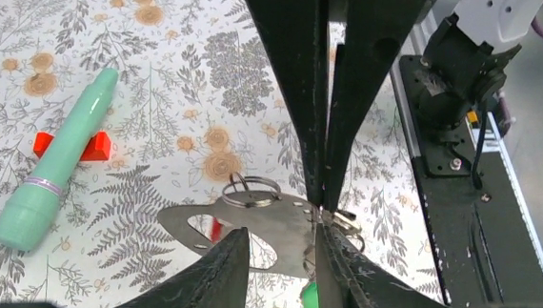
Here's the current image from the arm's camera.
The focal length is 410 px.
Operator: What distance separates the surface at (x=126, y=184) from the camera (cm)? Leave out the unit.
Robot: 47.4
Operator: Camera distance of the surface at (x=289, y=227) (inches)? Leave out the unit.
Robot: 6.9
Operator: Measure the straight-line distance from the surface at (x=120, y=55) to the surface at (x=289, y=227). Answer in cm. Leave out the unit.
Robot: 48.4
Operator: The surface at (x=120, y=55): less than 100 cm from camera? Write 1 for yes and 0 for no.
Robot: 1
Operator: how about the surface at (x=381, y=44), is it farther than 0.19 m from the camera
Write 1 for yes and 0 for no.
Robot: 0
